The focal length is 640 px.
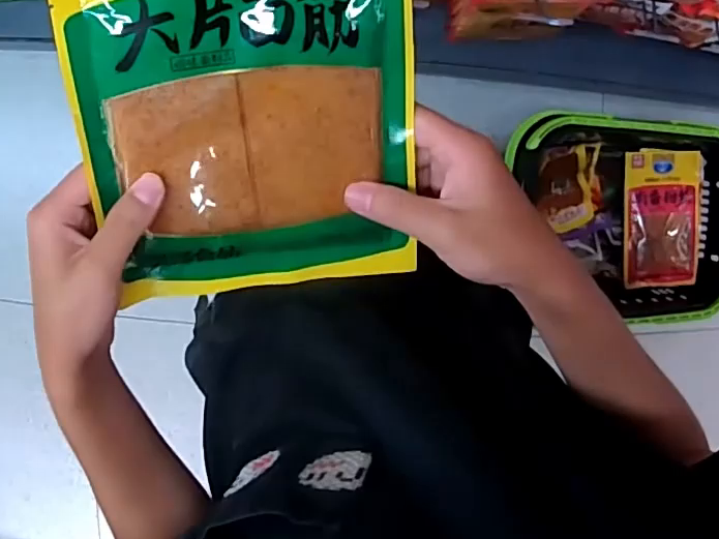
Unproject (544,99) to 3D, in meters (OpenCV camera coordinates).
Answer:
(0.452, -0.398, 1.466)

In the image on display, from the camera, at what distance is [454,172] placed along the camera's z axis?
0.337m

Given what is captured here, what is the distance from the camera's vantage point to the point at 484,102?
1.506m

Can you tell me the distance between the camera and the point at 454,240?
13.21 inches

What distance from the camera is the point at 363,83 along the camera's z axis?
1.085 feet

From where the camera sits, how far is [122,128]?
316mm

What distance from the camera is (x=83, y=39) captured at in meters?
0.285

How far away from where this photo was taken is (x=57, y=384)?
0.339 metres

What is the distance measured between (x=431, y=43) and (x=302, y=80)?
107.0 cm

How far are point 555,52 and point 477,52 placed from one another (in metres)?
0.174

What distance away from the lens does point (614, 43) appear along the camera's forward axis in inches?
49.42

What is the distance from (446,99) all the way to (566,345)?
1.241m

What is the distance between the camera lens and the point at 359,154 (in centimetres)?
35.1

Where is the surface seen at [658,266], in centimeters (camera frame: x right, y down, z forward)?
(58.1, 1.4, 115.8)

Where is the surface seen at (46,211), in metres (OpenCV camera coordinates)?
(-0.170, -0.026, 0.319)
